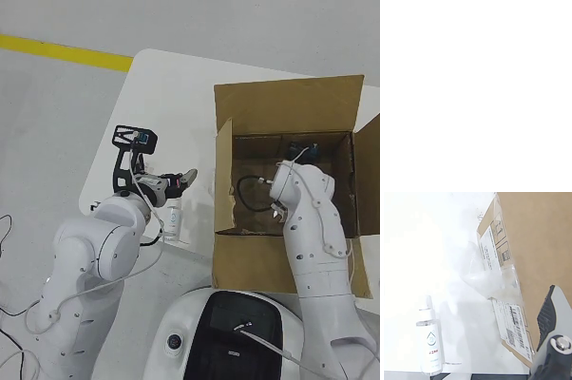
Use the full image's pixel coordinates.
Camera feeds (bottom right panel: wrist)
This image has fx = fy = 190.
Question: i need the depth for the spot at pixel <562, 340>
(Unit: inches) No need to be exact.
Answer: 3 inches.

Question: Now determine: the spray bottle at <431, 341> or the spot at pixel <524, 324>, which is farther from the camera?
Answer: The spray bottle at <431, 341>.

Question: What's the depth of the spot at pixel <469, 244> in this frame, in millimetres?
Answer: 389 millimetres.

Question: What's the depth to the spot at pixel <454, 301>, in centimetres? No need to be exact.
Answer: 38 centimetres.

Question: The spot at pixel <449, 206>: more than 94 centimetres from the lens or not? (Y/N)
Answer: N.

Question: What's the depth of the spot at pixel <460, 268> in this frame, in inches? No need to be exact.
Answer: 15 inches.

